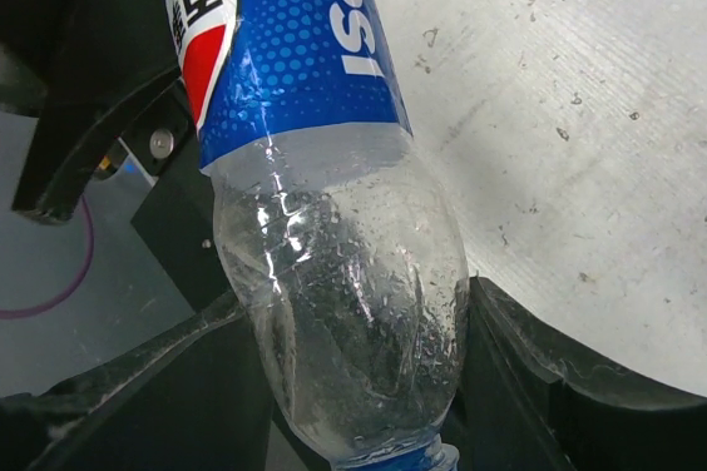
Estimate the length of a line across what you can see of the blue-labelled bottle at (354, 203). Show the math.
Physical span ≈ 5.0 cm
Opposite edges: (215, 235), (439, 185)
Apparent span = √((439 − 215)² + (235 − 185)²) = 230 px
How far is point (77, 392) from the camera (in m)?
0.07
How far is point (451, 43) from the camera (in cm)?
39.7
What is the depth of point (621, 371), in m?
0.08
